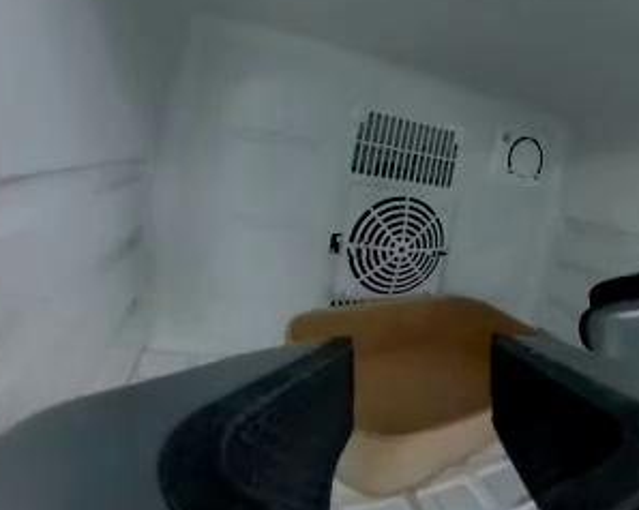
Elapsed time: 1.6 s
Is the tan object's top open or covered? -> Open
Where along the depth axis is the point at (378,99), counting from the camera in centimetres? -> 21.3
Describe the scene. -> Two dark gripper fingers reach into a white, fridge-like compartment. A tan, open-topped container sits between them, near the back wall. That wall has a round fan grille with a slotted vent above it.
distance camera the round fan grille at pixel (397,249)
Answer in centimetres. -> 24.1
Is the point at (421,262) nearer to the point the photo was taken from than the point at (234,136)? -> No
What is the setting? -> It is the inside of a white compartment that looks like a fridge or freezer.
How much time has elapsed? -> 1.6 s
